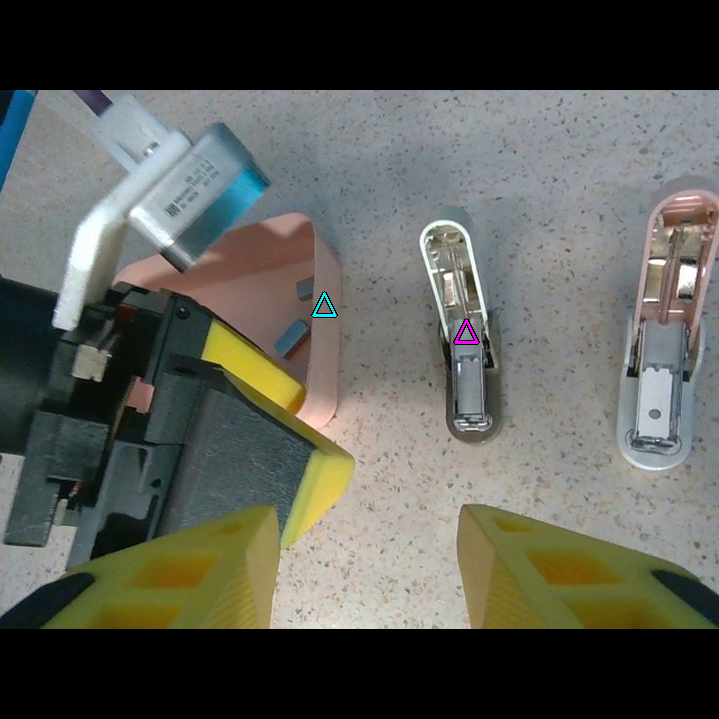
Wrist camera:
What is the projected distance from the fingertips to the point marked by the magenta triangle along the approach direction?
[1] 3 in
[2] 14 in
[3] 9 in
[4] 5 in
4

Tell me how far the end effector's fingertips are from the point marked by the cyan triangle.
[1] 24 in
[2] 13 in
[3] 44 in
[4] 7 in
4

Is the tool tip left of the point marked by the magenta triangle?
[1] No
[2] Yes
2

